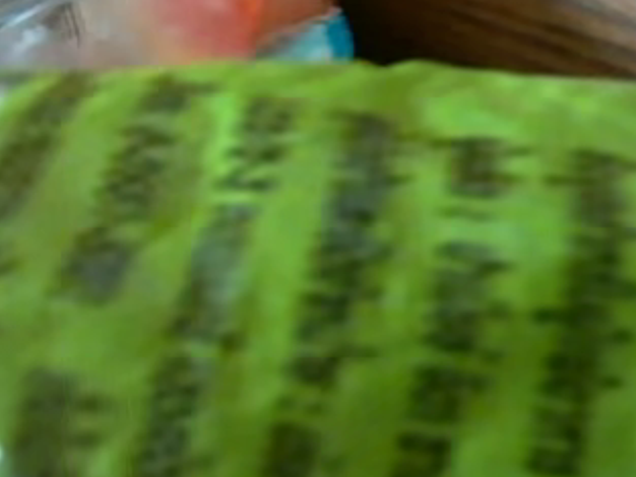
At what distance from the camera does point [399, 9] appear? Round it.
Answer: Approximately 3 inches.
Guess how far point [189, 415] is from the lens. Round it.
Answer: Approximately 2 inches.
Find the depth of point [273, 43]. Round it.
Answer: Approximately 3 inches.
